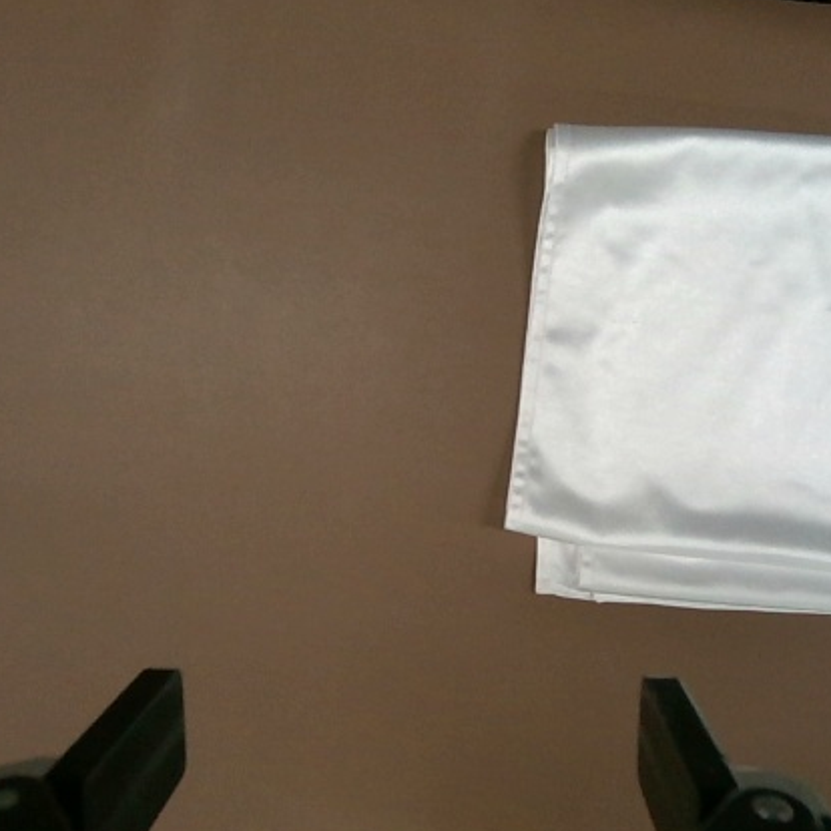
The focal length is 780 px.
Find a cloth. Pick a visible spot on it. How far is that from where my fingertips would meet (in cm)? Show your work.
Where the fingertips would meet: at (413, 712), depth ≈ 16.4 cm
Cloth: at (817, 372), depth ≈ 58.9 cm
Ahead = object depth − fingertip depth = 58.9 − 16.4 = 42.5 cm
Right of the fingertips ≈ 28.1 cm
Down from the fingertips ≈ -9.7 cm
Distance = √(ahead² + right² + down²) = √(42.5² + 28.1² + (-9.7)²) = 51.9 cm
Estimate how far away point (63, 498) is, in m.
0.607
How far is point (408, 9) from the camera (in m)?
0.594
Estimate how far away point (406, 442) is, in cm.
60.1
